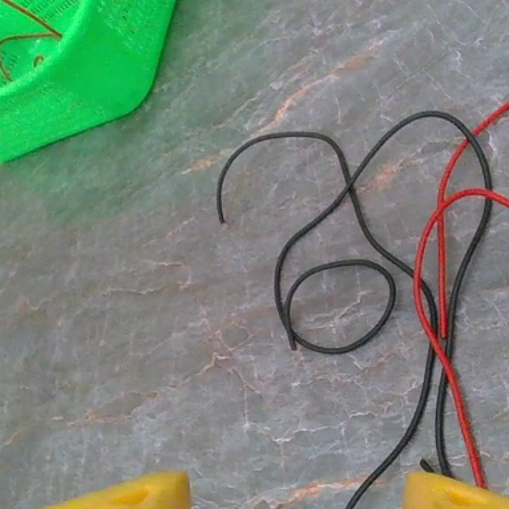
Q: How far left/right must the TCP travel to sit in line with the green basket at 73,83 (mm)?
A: left by 188 mm
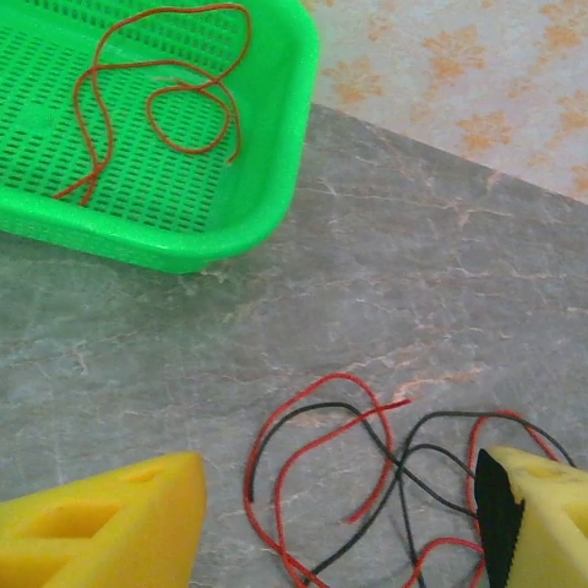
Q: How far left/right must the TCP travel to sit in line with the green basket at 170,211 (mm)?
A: left by 128 mm
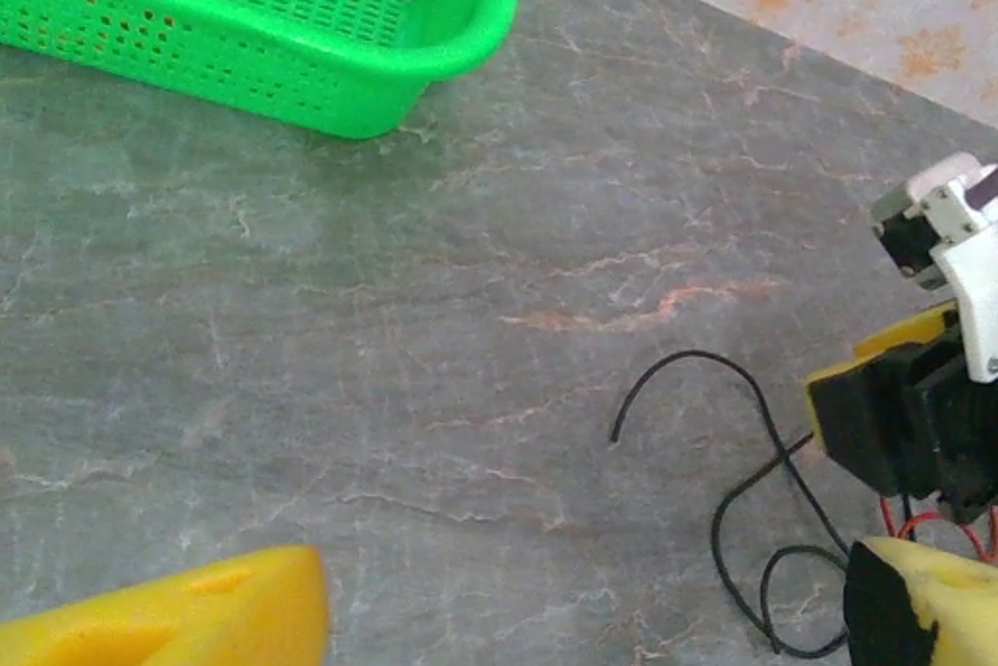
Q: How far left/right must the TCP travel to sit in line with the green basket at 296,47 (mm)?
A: left by 113 mm
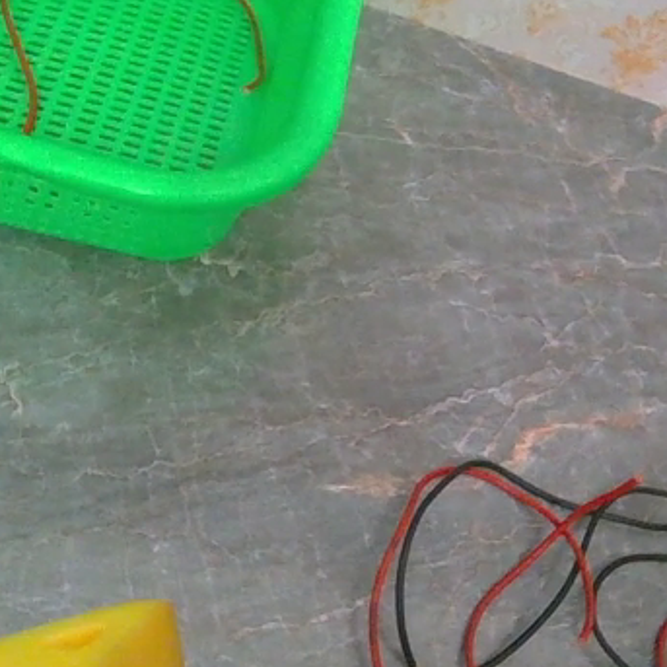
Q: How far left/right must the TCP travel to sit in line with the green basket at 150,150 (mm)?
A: left by 136 mm
